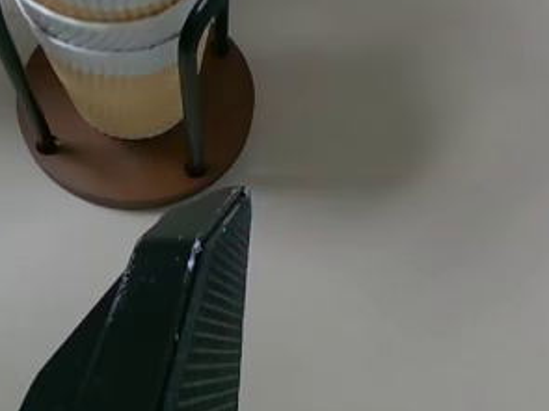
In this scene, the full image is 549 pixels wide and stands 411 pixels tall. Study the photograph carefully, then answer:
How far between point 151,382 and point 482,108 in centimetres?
33.1

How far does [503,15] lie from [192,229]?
13.97 inches

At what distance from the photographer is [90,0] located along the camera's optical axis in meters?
0.223

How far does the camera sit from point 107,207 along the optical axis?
330 mm

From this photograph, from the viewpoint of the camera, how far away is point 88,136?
335 millimetres

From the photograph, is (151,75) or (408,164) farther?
(408,164)

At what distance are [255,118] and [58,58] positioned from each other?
4.26 inches

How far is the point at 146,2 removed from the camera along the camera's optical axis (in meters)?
0.229

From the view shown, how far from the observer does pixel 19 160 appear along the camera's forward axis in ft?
1.090

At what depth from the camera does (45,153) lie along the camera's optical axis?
1.085 feet

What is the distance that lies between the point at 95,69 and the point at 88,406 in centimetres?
21.6

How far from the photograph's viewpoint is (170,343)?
68 millimetres

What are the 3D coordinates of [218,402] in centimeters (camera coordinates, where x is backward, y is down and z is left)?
(-7.9, 2.0, 0.6)

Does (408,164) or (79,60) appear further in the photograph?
(408,164)

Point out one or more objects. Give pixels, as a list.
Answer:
- wire cup holder (192, 88)

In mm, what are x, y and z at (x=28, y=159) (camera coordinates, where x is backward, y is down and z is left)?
(-333, -21, 108)

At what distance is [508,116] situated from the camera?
36.8 cm
